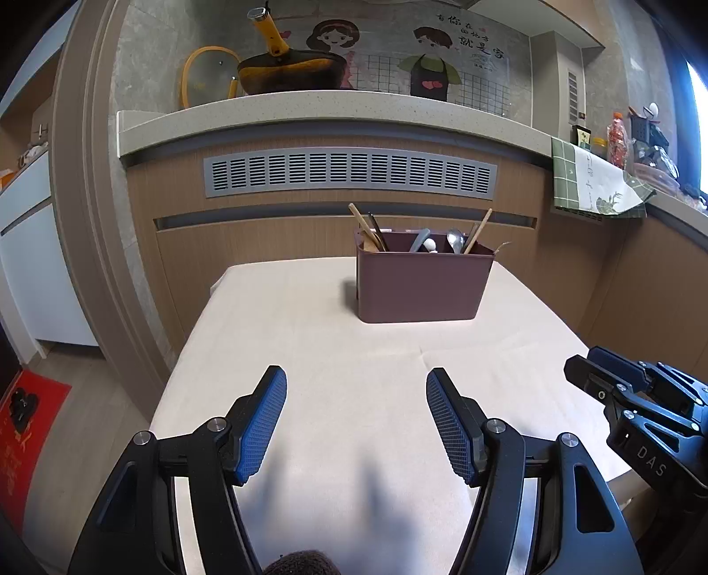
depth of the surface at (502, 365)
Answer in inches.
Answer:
11.7
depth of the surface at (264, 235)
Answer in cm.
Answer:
50.7
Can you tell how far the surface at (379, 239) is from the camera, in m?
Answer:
0.372
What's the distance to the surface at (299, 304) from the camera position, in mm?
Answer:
403
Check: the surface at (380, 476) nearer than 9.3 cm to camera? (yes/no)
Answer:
no
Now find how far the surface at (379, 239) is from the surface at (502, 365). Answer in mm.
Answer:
236
